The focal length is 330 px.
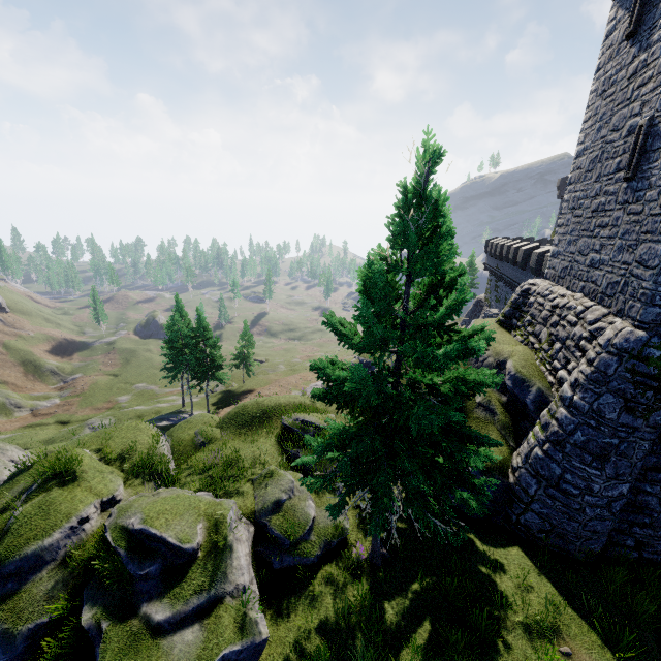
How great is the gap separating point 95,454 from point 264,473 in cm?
755

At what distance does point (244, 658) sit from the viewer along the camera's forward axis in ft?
26.9

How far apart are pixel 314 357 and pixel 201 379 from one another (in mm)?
32555

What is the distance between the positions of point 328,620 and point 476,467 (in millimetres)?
6599

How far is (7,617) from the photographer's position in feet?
28.0

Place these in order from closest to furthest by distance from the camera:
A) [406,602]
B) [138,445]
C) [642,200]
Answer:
[406,602]
[642,200]
[138,445]

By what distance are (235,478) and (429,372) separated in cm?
949

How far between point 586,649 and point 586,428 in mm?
5853

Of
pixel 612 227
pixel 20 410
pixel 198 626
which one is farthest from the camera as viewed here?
pixel 20 410

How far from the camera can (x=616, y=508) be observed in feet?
35.5

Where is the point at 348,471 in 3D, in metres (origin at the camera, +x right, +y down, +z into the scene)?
(0.40, 3.10, 7.26)

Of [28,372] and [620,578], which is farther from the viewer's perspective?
[28,372]

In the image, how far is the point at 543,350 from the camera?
15.4 m

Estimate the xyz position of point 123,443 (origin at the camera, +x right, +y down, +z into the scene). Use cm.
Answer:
(-967, 528, 1544)

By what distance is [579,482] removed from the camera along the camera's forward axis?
1095 cm

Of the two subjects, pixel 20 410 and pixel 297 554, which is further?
pixel 20 410

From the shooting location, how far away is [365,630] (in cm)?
892

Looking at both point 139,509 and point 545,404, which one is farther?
point 545,404

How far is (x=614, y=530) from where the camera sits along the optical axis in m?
11.6

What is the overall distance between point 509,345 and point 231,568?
15.5 meters

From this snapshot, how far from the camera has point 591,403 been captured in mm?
10992

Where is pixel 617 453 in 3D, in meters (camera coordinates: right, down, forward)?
(9.09, 3.91, 10.48)

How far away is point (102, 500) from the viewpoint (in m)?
11.6
